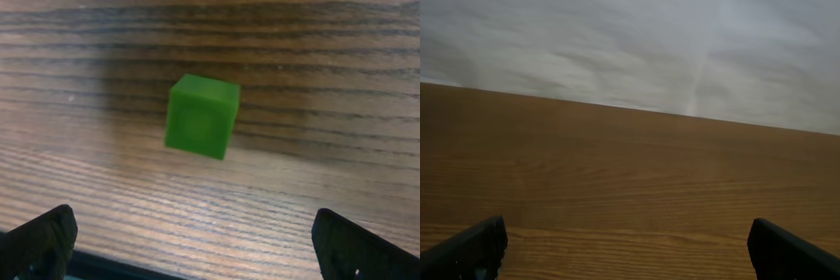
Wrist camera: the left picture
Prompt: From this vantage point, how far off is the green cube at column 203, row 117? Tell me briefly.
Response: The distance between the lens and the green cube at column 203, row 117 is 98 mm.

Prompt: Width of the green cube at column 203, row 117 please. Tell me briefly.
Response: To grasp the green cube at column 203, row 117, the gripper must open about 26 mm.

